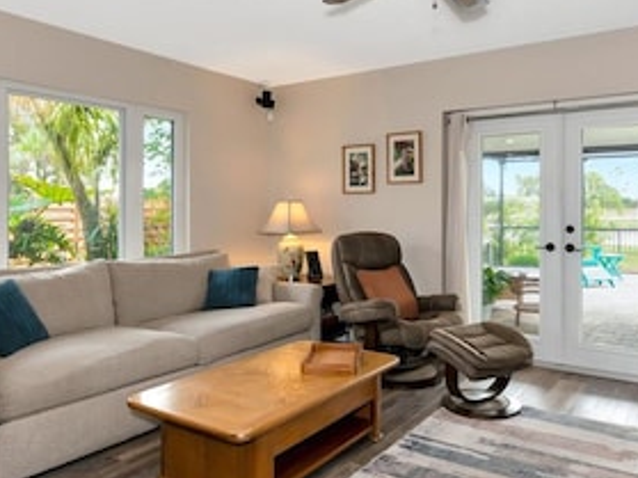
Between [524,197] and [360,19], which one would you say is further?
[524,197]

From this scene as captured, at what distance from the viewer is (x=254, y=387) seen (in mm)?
2410

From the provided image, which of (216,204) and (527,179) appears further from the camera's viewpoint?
(216,204)

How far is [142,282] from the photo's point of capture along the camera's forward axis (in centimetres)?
375

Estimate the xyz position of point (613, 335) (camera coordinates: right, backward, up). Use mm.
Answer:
(2163, -3701, -696)

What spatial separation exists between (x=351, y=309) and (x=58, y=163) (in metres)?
2.30

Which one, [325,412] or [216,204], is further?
[216,204]

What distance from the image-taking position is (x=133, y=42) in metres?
4.11

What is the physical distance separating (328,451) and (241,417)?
0.62 meters

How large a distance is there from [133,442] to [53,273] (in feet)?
3.80

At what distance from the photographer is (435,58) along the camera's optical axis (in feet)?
14.0

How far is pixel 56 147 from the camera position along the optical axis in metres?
3.96

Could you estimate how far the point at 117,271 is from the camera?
370 centimetres

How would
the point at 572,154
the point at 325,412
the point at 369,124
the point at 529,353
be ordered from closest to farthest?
the point at 325,412 < the point at 529,353 < the point at 572,154 < the point at 369,124

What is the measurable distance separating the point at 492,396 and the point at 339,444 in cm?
117

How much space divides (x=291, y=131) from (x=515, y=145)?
83.2 inches

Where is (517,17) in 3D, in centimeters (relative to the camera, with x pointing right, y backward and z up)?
(129, -331, 142)

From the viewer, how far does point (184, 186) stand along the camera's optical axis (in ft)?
15.3

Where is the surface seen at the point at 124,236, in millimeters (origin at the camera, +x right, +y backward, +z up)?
(-1438, -4321, 20)

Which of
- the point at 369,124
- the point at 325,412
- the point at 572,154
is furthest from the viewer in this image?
the point at 369,124

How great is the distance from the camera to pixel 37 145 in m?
3.87

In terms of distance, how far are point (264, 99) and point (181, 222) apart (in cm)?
145

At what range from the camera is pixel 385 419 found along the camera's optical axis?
119 inches
